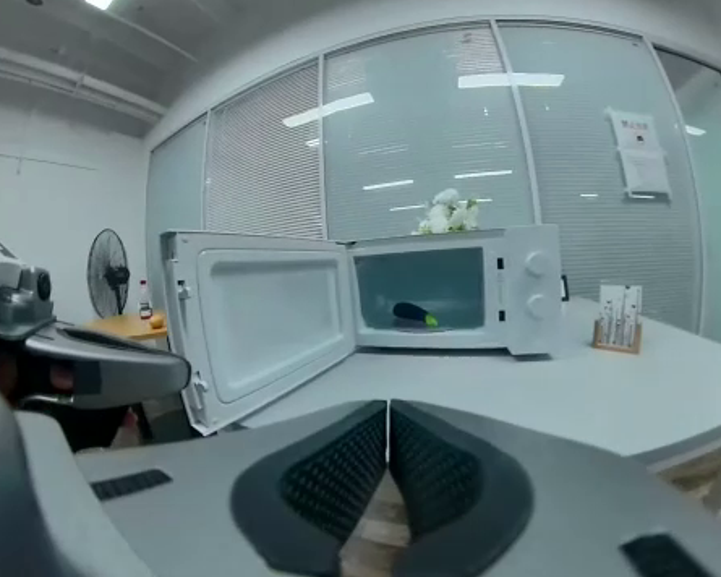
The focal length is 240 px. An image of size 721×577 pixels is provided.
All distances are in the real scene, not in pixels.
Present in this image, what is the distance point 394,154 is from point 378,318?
0.904m

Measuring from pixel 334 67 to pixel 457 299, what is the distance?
1564mm

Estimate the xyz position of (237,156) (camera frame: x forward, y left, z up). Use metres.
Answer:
(1.536, 0.888, 0.921)

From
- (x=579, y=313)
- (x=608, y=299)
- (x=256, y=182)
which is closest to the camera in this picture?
(x=608, y=299)

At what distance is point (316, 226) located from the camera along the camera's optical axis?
4.410 ft

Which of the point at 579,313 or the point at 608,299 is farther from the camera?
the point at 579,313

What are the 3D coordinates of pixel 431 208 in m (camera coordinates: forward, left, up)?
(0.564, -0.172, 0.197)

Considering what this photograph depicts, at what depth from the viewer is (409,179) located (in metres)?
1.128

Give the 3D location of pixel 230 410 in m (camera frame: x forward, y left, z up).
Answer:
(0.284, 0.169, -0.156)

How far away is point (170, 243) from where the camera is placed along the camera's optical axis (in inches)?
9.54

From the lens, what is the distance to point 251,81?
1.427 meters

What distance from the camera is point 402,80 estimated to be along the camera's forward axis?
3.533 ft

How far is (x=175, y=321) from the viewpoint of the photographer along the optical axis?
0.806 ft

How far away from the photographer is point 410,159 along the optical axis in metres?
1.113

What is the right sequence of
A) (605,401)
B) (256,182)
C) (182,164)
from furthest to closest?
(182,164)
(256,182)
(605,401)

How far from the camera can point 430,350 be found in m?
0.528

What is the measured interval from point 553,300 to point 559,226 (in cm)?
84.4

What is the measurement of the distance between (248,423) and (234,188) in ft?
5.583

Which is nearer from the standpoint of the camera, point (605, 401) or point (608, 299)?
point (605, 401)

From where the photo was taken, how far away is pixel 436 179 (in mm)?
1079

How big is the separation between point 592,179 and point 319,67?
66.43 inches

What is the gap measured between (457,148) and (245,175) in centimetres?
134.6

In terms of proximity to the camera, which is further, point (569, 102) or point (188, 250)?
point (569, 102)
